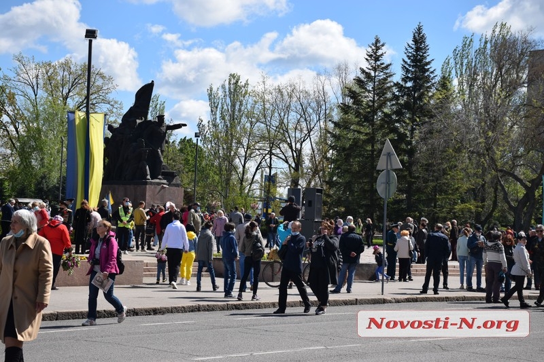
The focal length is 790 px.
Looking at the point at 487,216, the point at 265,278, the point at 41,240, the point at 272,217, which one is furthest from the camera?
the point at 487,216

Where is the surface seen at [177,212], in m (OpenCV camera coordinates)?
(-2.38, 0.79, 19.97)

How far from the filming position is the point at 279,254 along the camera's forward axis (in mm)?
15242

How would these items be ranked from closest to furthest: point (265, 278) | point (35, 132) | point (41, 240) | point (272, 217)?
1. point (41, 240)
2. point (265, 278)
3. point (272, 217)
4. point (35, 132)

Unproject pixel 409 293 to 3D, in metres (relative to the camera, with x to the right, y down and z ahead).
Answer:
(3.56, 2.90, 20.44)

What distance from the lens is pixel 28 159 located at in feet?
213

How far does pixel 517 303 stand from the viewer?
20.0 metres

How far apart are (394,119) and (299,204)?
33.0 metres

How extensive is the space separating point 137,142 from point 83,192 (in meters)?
12.2

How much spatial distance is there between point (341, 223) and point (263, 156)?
44.6m

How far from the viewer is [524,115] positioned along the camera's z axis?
4356 cm

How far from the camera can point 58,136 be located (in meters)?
67.3

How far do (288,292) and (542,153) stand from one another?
28231mm

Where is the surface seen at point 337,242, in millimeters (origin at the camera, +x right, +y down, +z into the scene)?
(1287, 1214, 15516)

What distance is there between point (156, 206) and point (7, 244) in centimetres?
2556

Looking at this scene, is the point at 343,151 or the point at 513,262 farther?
the point at 343,151

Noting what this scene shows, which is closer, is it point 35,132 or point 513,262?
point 513,262

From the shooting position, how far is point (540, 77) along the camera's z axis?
153ft

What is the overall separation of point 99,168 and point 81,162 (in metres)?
0.61

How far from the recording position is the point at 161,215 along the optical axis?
26953 mm

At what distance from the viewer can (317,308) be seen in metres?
15.6

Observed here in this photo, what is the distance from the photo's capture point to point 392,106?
2299 inches
